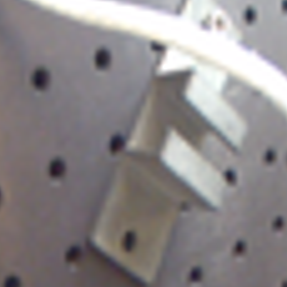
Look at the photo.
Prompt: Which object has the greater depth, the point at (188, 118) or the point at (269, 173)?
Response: point at (269, 173)

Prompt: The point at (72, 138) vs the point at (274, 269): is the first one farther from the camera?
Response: No

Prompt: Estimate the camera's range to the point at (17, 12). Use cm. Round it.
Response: 18

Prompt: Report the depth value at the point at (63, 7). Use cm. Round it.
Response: 16

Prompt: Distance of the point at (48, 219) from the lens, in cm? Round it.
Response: 18

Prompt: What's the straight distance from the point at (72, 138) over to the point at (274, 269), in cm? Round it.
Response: 11

